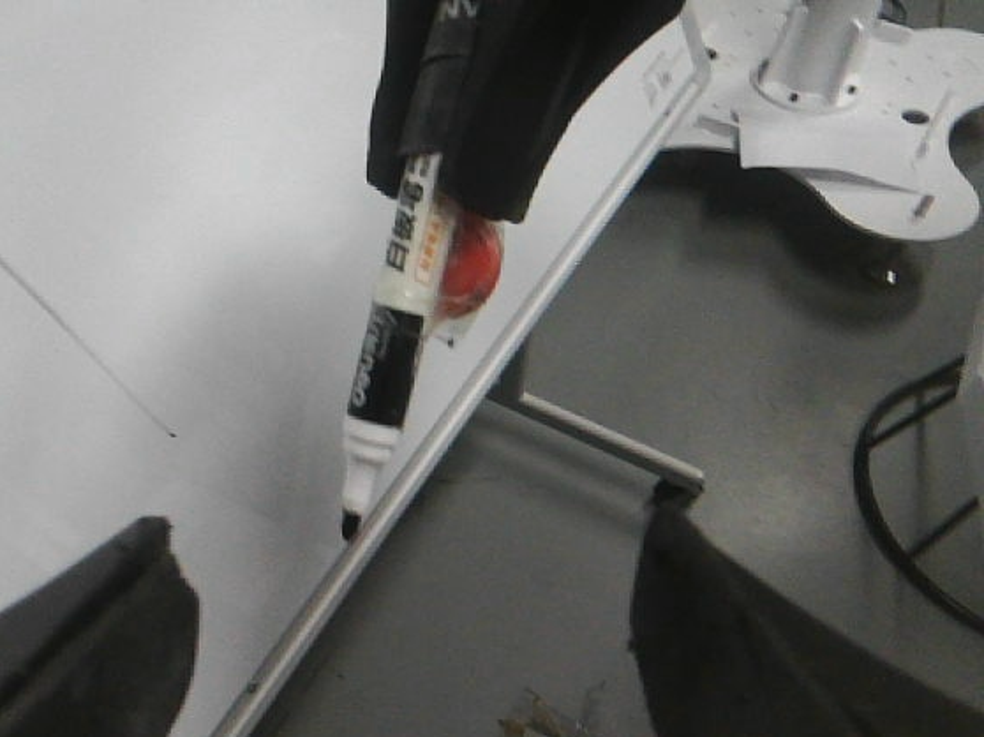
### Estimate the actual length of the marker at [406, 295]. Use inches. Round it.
4

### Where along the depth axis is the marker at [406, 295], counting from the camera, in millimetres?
193

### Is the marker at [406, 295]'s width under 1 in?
yes

